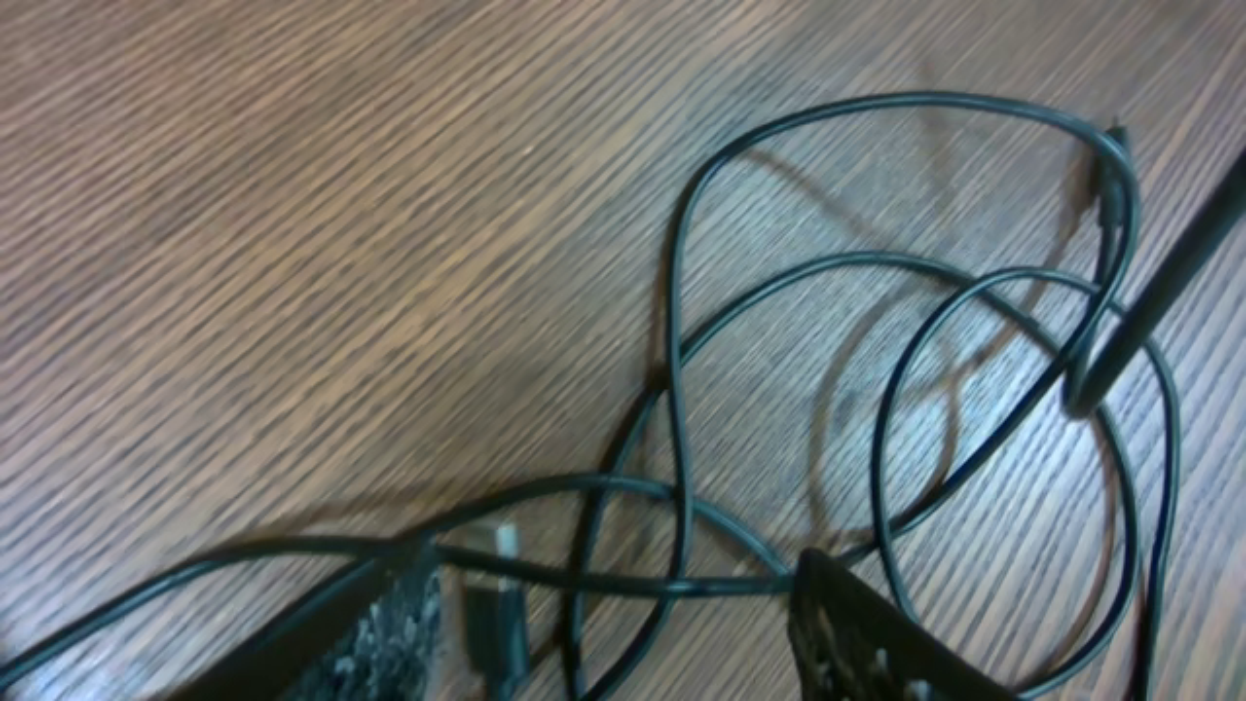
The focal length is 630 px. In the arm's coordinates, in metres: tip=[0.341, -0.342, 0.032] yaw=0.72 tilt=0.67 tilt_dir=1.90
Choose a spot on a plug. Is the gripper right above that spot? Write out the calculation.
Plug: at (495, 602)
Going straight down, the gripper lands at: (561, 537)
Offset right in the picture ≈ -0.014 m
Offset up in the picture ≈ -0.013 m
Picture right, in the arm's axes = (cos(yaw), sin(yaw)) = (cos(0.72), sin(0.72)) = (0.752, 0.659)
Picture up, in the arm's axes = (-sin(yaw), cos(yaw)) = (-0.659, 0.752)
Move = offset right · picture right + offset up · picture up = -0.014 · (0.752, 0.659) + (-0.013) · (-0.659, 0.752) = (-0.002, -0.019) m
Goal = tip + move = (0.341, -0.342) + (-0.002, -0.019) = (0.339, -0.361) m
Length of the move = √((-0.002)² + (-0.019)²) = 0.019 m
Lined up (within 0.02 m)? 0.019 < 0.02, so yes
